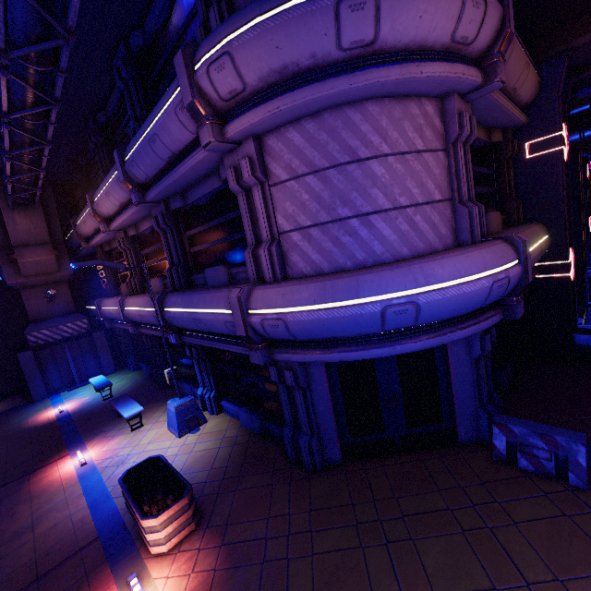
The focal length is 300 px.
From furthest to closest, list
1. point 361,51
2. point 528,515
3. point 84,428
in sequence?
point 84,428 → point 528,515 → point 361,51

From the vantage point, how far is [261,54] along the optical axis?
188 inches

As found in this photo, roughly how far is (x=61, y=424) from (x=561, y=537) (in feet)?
53.5

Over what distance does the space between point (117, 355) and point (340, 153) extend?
886 inches

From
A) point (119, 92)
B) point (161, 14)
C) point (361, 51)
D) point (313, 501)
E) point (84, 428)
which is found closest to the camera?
point (361, 51)

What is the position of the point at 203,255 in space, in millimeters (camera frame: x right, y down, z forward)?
(-2971, -1299, 9555)

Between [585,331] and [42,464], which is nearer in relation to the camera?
[42,464]

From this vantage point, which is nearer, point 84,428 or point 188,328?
point 188,328

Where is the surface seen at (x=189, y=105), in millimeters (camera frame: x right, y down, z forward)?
(-2046, -3673, 5719)

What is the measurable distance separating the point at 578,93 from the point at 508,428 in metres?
12.4

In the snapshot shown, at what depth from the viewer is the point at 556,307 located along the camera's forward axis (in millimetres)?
9719

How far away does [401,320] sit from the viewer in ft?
17.0

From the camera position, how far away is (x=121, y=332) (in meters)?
17.7

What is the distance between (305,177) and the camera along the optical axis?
5.86m

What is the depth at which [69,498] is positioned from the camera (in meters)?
7.93

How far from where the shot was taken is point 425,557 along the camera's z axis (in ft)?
15.9

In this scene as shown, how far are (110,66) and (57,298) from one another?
43.3ft

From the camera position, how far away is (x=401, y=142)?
5637mm

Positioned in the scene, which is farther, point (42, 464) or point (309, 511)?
point (42, 464)

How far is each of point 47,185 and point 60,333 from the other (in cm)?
829

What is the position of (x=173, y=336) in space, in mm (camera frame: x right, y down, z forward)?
(-4118, 1383, 9945)

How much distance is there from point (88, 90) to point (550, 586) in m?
18.0

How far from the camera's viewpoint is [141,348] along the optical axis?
17.6 m
